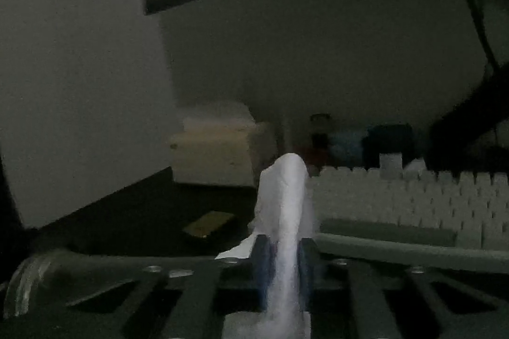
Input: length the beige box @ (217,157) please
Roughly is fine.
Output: It's 6 in long.
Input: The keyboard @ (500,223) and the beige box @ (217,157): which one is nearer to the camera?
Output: It's the keyboard.
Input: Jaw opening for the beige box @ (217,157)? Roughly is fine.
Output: Roughly 3 in.
